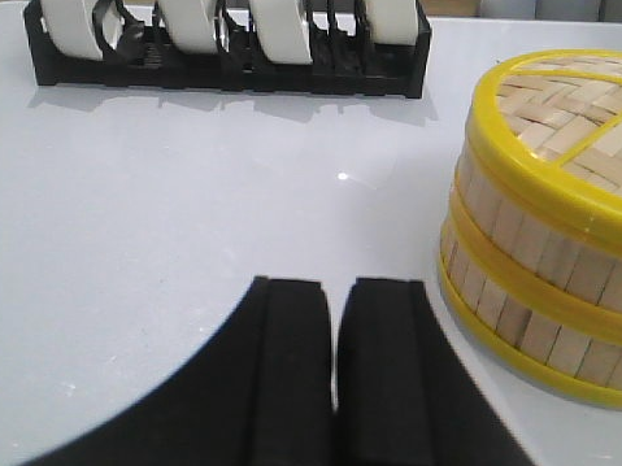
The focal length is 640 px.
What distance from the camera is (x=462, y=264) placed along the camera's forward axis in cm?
42.9

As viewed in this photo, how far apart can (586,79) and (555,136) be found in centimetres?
6.8

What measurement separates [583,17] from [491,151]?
2.651ft

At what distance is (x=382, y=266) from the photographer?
0.483 m

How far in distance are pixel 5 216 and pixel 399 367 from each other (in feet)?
1.588

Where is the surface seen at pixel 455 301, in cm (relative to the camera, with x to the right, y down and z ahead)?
(10.0, 4.8, 44.5)

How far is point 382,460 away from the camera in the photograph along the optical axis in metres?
0.074

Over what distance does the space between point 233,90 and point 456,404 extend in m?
0.621

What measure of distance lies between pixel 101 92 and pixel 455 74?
15.50 inches

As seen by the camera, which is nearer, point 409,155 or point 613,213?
point 613,213

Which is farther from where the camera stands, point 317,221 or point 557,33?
point 557,33

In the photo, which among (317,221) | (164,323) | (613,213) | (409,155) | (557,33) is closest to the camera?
(613,213)

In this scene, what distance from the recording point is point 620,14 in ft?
3.368

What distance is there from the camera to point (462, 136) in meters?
0.630

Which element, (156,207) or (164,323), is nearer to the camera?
(164,323)

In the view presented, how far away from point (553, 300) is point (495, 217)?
0.189 feet

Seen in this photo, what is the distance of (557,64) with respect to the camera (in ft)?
1.409

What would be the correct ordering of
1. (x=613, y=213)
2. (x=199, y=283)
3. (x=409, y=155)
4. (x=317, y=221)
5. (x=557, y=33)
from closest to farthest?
(x=613, y=213)
(x=199, y=283)
(x=317, y=221)
(x=409, y=155)
(x=557, y=33)

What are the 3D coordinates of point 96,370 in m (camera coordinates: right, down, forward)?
(-0.130, 0.083, 0.403)

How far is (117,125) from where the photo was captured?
0.612 meters

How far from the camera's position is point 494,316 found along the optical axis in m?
0.411

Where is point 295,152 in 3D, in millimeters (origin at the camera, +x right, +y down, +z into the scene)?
(-15, -75, 593)

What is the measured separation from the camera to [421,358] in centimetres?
9.3
